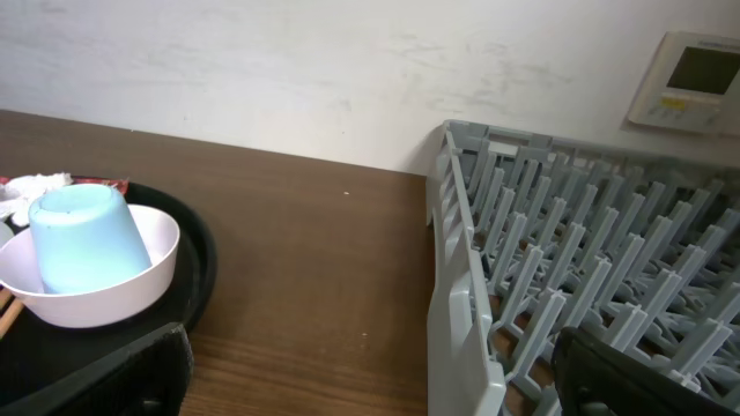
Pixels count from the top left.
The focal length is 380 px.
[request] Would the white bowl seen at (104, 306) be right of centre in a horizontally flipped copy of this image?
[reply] yes
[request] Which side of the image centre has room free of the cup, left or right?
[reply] right
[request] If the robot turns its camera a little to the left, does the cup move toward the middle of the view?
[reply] yes
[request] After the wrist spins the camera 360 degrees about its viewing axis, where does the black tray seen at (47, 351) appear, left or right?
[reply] left
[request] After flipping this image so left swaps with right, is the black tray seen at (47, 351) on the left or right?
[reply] right
